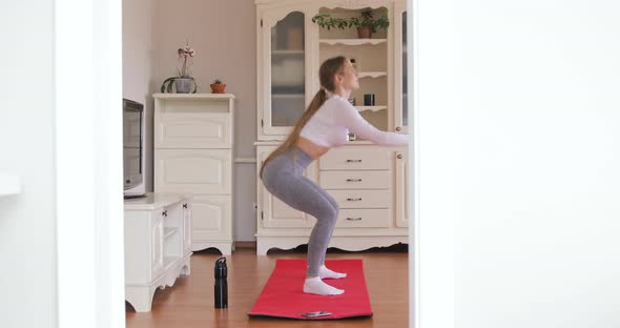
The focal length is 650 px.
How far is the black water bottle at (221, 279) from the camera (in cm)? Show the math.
Endpoints: (221, 256), (221, 308)
Physical size ≈ 26.8 cm
Apparent size = 308 - 256 = 52 px
Depth = focal length * physical size / apparent size = 650 * 26.8 / 52 = 335.0 cm
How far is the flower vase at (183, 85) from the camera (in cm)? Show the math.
Endpoints: (174, 85), (195, 85)
Physical size ≈ 17.7 cm
Apparent size = 195 - 174 = 21 px
Depth = focal length * physical size / apparent size = 650 * 17.7 / 21 = 547.9 cm
